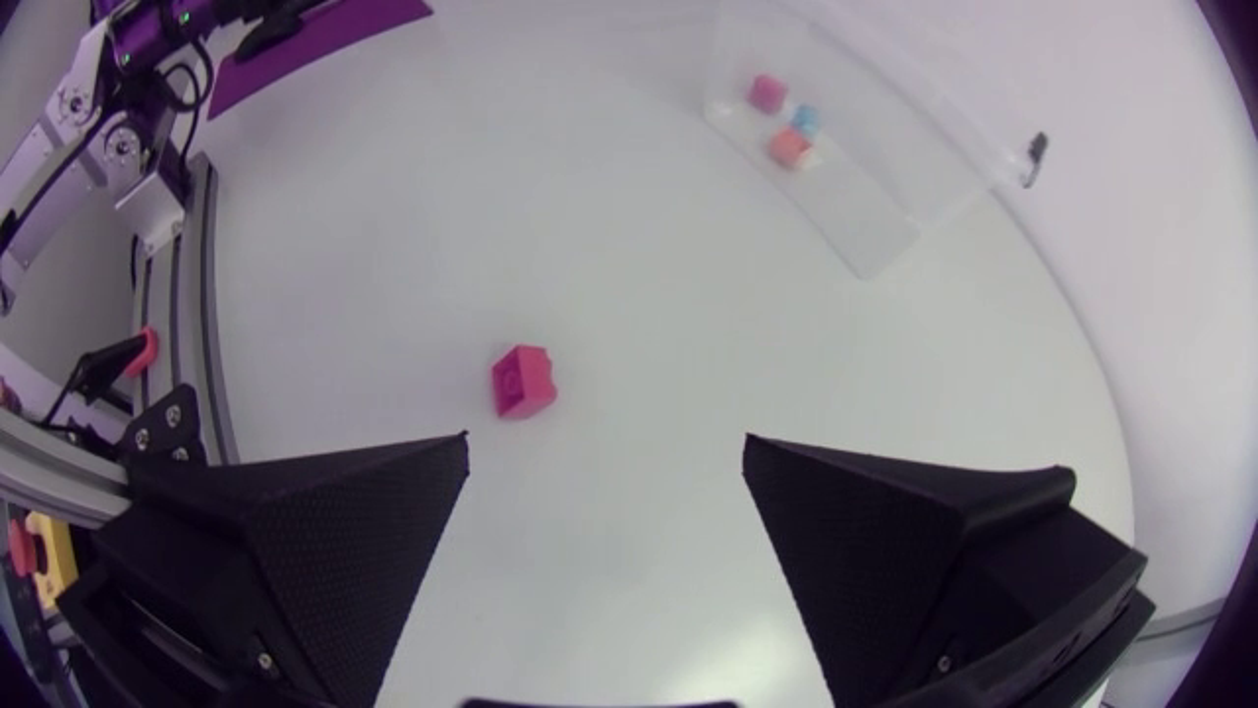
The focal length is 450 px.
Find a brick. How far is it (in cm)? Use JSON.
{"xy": [523, 380], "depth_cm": 23.1}
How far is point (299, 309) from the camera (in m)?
0.26
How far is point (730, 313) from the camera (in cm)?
30.0
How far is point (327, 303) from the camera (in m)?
0.27
